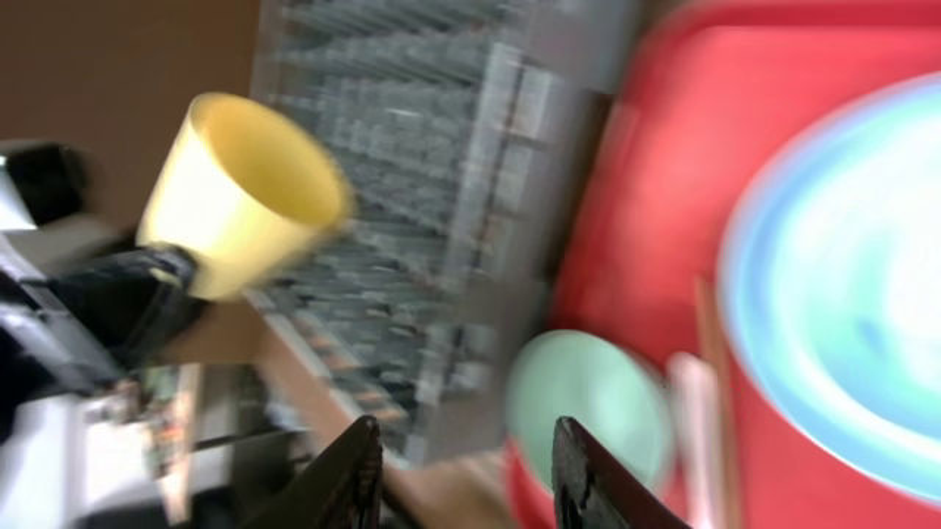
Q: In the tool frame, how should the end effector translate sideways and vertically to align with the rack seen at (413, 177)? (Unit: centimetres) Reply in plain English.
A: Shift 5.9cm left and 5.6cm down.
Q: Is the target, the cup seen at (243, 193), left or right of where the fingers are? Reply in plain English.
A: Going by the photo, left.
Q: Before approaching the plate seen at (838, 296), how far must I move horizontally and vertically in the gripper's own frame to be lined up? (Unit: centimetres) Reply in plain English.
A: Shift 19.2cm right and 4.6cm down.
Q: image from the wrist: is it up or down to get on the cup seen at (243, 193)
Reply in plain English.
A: Shift up.
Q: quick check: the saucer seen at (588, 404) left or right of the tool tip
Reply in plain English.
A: The saucer seen at (588, 404)? right.
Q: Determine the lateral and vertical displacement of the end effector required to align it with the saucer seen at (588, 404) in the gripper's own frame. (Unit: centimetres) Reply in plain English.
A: Move the gripper 9.1cm right and 17.4cm down.
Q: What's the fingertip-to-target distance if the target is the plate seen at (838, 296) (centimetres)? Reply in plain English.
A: Something like 24.5cm.
